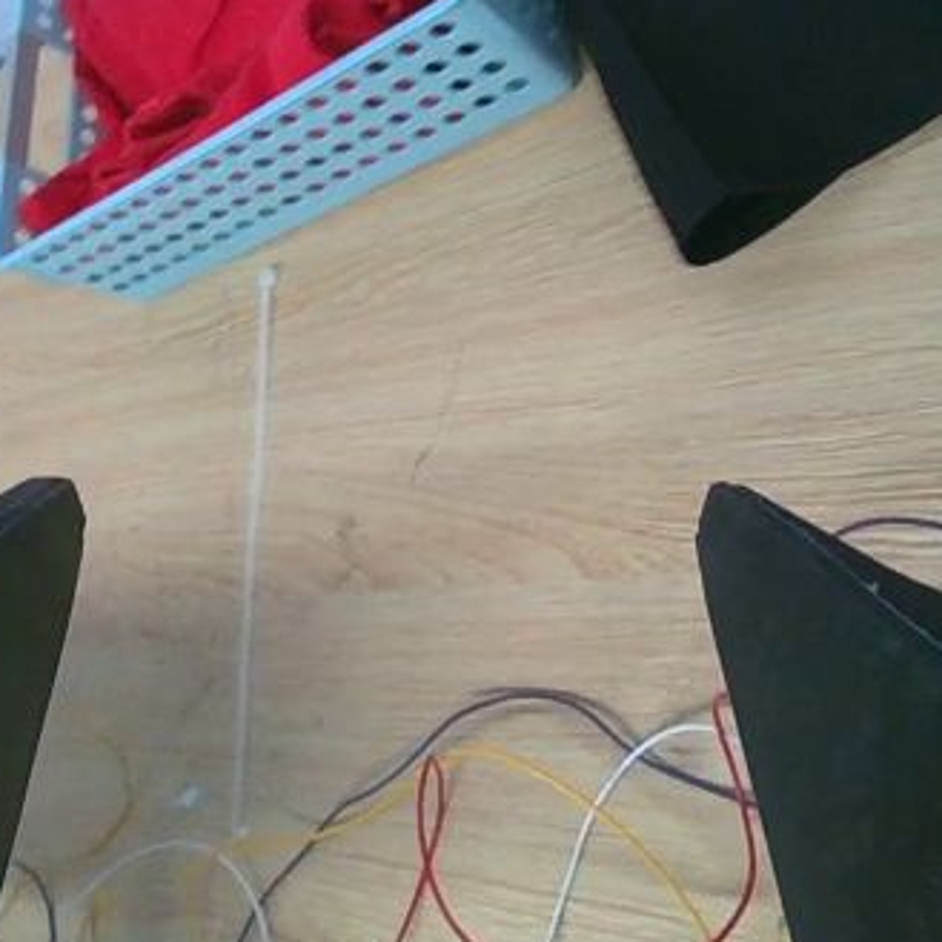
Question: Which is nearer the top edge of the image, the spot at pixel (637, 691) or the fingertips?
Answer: The fingertips are closer to the top edge than the spot at pixel (637, 691).

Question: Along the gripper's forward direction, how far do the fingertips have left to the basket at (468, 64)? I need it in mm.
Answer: Close to 265 millimeters.

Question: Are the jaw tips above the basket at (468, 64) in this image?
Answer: No.

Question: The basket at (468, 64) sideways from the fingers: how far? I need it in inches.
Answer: Estimate: 0.9 inches right.

